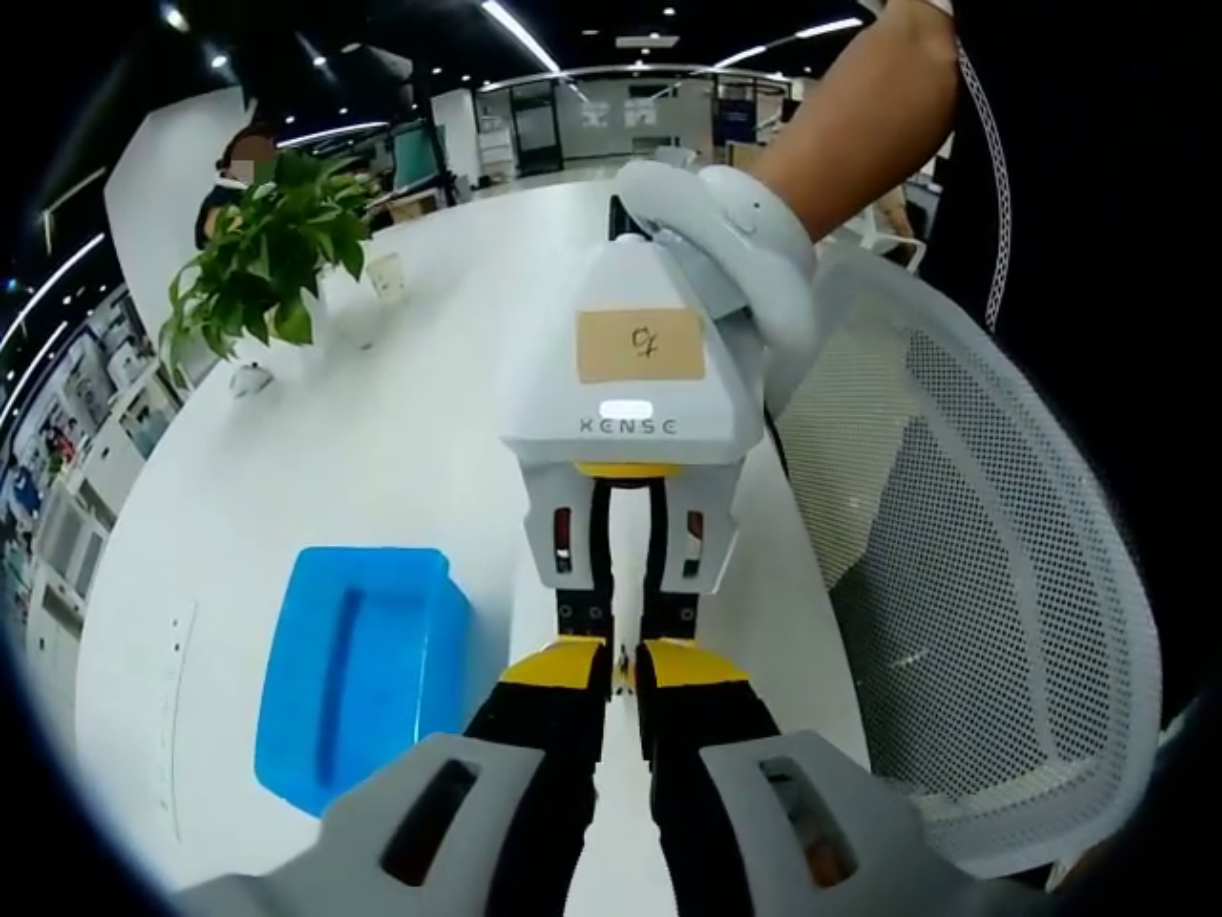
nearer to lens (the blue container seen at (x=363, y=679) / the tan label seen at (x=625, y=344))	The tan label.
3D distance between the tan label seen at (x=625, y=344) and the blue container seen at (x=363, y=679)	26.0cm.
